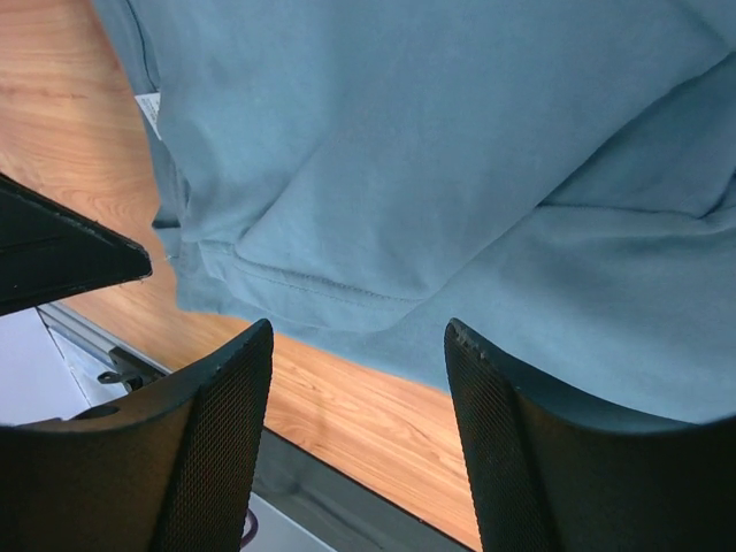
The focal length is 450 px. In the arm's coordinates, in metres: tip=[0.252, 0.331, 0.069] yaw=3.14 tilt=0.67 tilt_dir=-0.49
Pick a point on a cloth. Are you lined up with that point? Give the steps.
Cloth: pixel (382, 169)
Going straight down, the gripper lands at: (418, 280)
Error right in the picture ≈ -0.016 m
Error up in the picture ≈ 0.043 m
Picture right, in the arm's axes = (cos(yaw), sin(yaw)) = (cos(3.14), sin(3.14)) = (-1.000, 0.002)
Picture up, in the arm's axes = (-sin(yaw), cos(yaw)) = (-0.002, -1.000)
Move = error right · picture right + error up · picture up = -0.016 · (-1.000, 0.002) + 0.043 · (-0.002, -1.000) = (0.016, -0.043) m
Goal = tip + move = (0.252, 0.331) + (0.016, -0.043) = (0.268, 0.288) m
Distance to move = √(0.016² + (-0.043)²) = 0.046 m
Lined up (within 0.02 m)? 0.046 ≥ 0.02, so no
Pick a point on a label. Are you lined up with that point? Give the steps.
Label: pixel (150, 102)
Going straight down, the gripper lands at: (418, 280)
Error right in the picture ≈ -0.157 m
Error up in the picture ≈ 0.051 m
Picture right, in the arm's axes = (cos(yaw), sin(yaw)) = (cos(3.14), sin(3.14)) = (-1.000, 0.002)
Picture up, in the arm's axes = (-sin(yaw), cos(yaw)) = (-0.002, -1.000)
Move = error right · picture right + error up · picture up = -0.157 · (-1.000, 0.002) + 0.051 · (-0.002, -1.000) = (0.157, -0.051) m
Goal = tip + move = (0.252, 0.331) + (0.157, -0.051) = (0.409, 0.280) m
Distance to move = √(0.157² + (-0.051)²) = 0.165 m
Lined up (within 0.02 m)? 0.165 ≥ 0.02, so no
